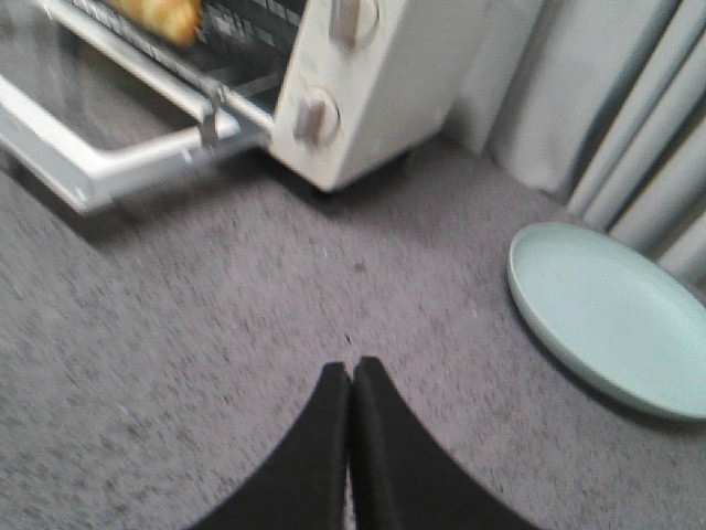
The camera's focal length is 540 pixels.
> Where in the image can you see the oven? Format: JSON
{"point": [365, 99]}
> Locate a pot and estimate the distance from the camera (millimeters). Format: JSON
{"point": null, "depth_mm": null}
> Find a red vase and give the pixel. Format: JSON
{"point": null}
